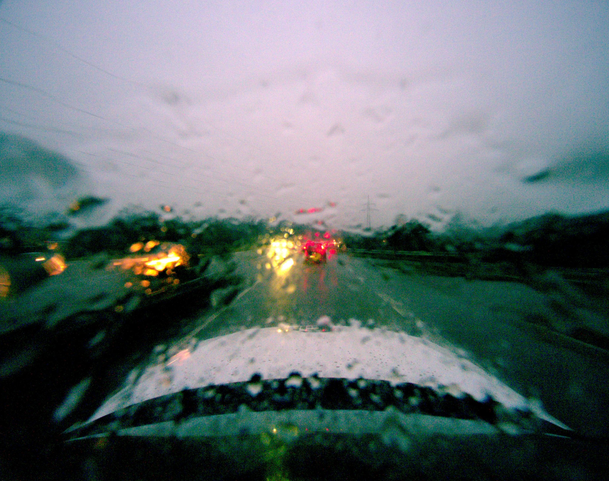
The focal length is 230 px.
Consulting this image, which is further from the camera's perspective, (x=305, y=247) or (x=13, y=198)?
(x=305, y=247)

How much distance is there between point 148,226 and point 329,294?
51.8 meters

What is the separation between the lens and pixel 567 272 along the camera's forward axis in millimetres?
9838

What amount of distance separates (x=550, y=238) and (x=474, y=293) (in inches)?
884

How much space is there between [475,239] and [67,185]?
26.1 meters

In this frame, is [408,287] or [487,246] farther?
[487,246]

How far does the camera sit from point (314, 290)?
677cm

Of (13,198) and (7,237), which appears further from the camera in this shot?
(7,237)

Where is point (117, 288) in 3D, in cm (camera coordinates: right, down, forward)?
(-633, 160, 753)

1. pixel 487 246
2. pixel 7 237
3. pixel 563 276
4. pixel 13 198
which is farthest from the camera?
pixel 487 246

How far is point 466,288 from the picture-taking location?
7531mm

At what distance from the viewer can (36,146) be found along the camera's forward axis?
2.72 meters

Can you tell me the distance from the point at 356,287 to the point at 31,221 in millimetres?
7005

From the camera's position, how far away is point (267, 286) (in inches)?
296

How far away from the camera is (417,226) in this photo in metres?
27.6

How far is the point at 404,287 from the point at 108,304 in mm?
7452

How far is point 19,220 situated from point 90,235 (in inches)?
2090

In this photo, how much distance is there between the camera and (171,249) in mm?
10407

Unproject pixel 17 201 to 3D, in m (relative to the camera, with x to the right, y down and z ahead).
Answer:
(-3.35, -0.43, 2.62)

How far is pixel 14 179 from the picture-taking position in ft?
8.84

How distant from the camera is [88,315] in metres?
3.55

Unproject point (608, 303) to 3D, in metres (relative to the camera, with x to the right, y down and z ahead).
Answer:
(7.87, 1.67, 5.98)

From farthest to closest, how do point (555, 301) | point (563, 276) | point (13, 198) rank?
point (563, 276) > point (555, 301) > point (13, 198)
